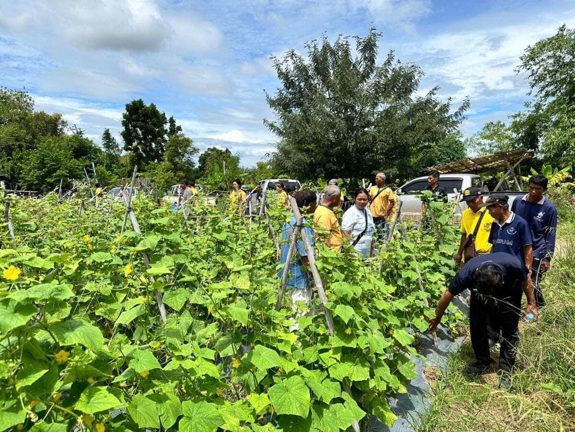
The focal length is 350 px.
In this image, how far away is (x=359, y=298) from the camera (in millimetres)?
2324

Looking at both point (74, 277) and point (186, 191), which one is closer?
point (74, 277)

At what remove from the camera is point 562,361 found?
2.55 metres

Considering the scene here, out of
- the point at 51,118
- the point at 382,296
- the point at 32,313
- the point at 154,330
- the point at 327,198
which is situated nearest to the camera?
the point at 32,313

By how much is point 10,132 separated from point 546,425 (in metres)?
34.7

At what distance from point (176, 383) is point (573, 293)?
3529 mm

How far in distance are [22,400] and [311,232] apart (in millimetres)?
2295

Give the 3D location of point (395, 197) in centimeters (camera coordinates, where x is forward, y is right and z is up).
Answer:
(519, 162, 28)

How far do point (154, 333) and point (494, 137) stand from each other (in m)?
25.7

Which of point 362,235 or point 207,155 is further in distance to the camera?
point 207,155

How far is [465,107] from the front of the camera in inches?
574

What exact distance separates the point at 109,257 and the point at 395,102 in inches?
523

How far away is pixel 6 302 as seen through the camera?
3.26 feet

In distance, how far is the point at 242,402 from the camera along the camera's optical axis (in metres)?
1.68

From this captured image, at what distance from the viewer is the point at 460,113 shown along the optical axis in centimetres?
1459

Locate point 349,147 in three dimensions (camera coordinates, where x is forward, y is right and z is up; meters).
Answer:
(12.66, 2.26, 2.50)

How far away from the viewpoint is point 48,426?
1.01 m

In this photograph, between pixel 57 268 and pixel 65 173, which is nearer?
pixel 57 268

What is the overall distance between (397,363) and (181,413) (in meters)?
1.65

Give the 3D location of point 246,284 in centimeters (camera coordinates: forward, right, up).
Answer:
(173, -21, -34)

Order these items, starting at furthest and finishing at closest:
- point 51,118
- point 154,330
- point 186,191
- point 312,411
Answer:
point 51,118 > point 186,191 > point 154,330 > point 312,411

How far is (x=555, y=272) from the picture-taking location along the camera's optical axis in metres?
4.07

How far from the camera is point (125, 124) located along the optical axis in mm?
33906
